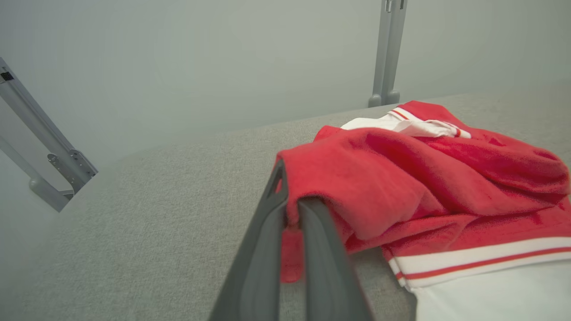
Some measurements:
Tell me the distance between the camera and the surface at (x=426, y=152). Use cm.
15.0 centimetres

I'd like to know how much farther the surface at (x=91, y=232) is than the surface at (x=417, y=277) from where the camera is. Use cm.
9.1 centimetres

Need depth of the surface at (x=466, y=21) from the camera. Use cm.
57.8 centimetres

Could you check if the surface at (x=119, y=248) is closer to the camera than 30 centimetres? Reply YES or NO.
YES

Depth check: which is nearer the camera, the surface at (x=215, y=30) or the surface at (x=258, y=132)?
the surface at (x=258, y=132)

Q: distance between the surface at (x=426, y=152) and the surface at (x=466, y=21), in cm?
69.4 centimetres

